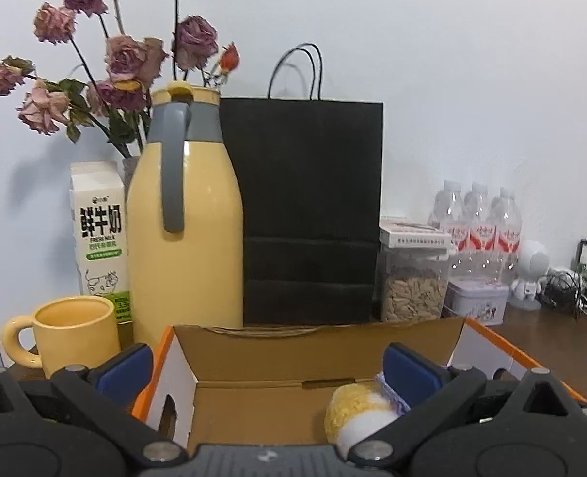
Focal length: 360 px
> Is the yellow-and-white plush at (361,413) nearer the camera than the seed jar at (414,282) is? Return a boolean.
true
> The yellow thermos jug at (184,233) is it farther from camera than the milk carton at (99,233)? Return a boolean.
false
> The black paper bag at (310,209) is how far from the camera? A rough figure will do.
about 505 millimetres
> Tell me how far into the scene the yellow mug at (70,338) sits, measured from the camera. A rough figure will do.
about 287 millimetres
